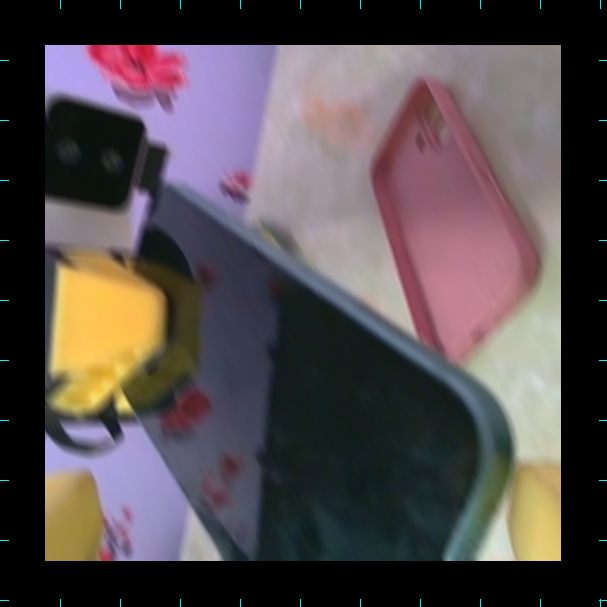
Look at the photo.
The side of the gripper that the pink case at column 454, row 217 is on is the right.
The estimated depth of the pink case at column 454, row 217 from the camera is 29.5 cm.
